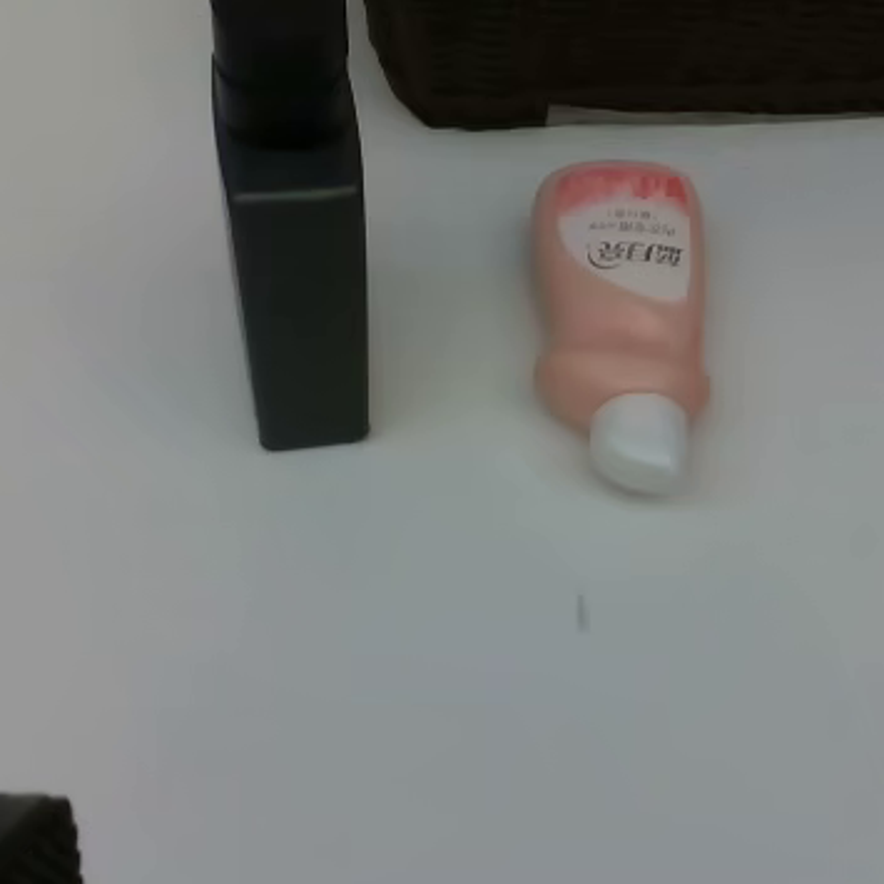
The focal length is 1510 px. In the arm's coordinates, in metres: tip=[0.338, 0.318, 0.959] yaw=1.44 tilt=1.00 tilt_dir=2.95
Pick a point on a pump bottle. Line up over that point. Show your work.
Pump bottle: pixel (290, 230)
Where the gripper would land: below the image
Offset right in the image ≈ -0.043 m
Offset up in the image ≈ 0.215 m
Image right, in the arm's axes = (cos(yaw), sin(yaw)) = (cos(1.44), sin(1.44)) = (0.130, 0.991)
Image up, in the arm's axes = (-sin(yaw), cos(yaw)) = (-0.991, 0.130)
Move = offset right × image right + offset up × image up = -0.043 × (0.130, 0.991) + 0.215 × (-0.991, 0.130) = (-0.219, -0.015) m
Goal = tip + move = (0.338, 0.318) + (-0.219, -0.015) = (0.119, 0.303) m
Distance to move = √((-0.219)² + (-0.015)²) = 0.220 m
Lined up to begin with (within 0.02 m)? 0.220 ≥ 0.02, so no
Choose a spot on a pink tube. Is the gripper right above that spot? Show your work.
Pink tube: pixel (626, 319)
Where the gripper would land: below the image
Offset right in the image ≈ 0.051 m
Offset up in the image ≈ 0.241 m
Image right, in the arm's axes = (cos(yaw), sin(yaw)) = (cos(1.44), sin(1.44)) = (0.130, 0.991)
Image up, in the arm's axes = (-sin(yaw), cos(yaw)) = (-0.991, 0.130)
Move = offset right × image right + offset up × image up = 0.051 × (0.130, 0.991) + 0.241 × (-0.991, 0.130) = (-0.232, 0.082) m
Goal = tip + move = (0.338, 0.318) + (-0.232, 0.082) = (0.106, 0.400) m
Distance to move = √((-0.232)² + 0.082²) = 0.246 m
Lined up (within 0.02 m)? 0.246 ≥ 0.02, so no
